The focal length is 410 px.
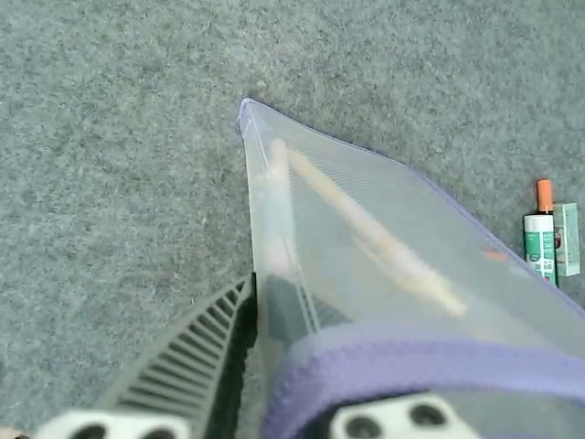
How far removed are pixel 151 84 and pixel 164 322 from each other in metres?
0.141

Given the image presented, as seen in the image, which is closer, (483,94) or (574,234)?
(483,94)

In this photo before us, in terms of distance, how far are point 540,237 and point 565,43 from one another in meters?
0.170

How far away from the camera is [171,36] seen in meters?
0.247

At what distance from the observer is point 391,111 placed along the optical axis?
0.298m

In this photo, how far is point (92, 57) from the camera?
9.18 inches

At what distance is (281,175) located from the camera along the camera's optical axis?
0.213 metres

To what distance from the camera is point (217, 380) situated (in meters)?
0.089

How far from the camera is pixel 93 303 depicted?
9.25 inches

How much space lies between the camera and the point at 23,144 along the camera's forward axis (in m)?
0.223

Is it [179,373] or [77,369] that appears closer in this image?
[179,373]

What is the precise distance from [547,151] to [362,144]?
0.176 metres

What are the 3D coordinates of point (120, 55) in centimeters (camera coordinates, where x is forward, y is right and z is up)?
(23.8, -9.8, 9.5)

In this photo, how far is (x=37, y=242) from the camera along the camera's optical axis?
0.226 meters

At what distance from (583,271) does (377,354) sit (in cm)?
36.0

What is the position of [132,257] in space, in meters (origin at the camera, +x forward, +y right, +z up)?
(0.241, -0.093, -0.021)

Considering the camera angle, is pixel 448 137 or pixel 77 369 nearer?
pixel 77 369
